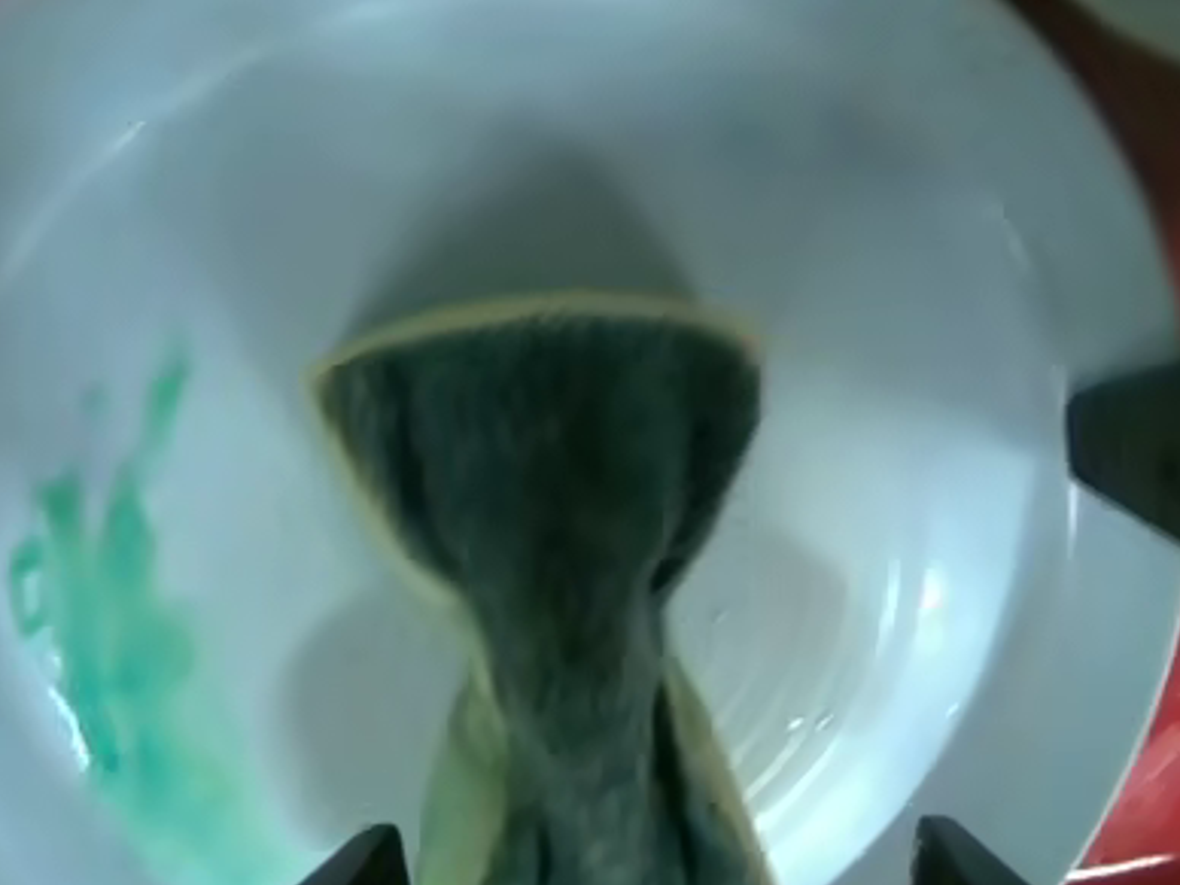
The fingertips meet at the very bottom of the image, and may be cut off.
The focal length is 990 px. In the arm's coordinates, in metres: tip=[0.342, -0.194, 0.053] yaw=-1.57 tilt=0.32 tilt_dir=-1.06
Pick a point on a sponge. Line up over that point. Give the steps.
Sponge: at (558, 585)
Going straight down, the gripper lands at: (597, 738)
Gap right in the image ~ -0.004 m
Gap up in the image ~ 0.019 m
Image right, in the arm's axes = (cos(yaw), sin(yaw)) = (cos(-1.57), sin(-1.57)) = (0.001, -1.000)
Image up, in the arm's axes = (-sin(yaw), cos(yaw)) = (1.000, 0.001)
Move = gap right * image right + gap up * image up = -0.004 * (0.001, -1.000) + 0.019 * (1.000, 0.001) = (0.019, 0.004) m
New position = tip + move = (0.342, -0.194) + (0.019, 0.004) = (0.361, -0.190) m
Distance to move = sqrt(0.019**2 + 0.004**2) = 0.019 m
Lined up before moving (within 0.02 m)? 0.019 < 0.02, so yes
